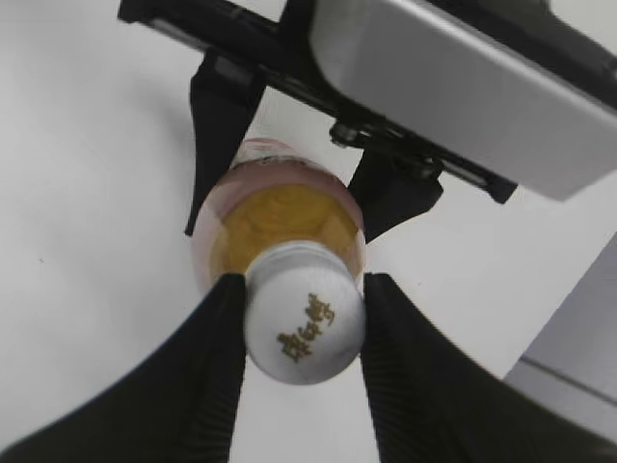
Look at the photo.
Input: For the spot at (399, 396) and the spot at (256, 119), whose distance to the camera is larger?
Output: the spot at (256, 119)
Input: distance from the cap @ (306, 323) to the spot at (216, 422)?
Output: about 1.1 in
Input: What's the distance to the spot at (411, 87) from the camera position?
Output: about 4.3 in
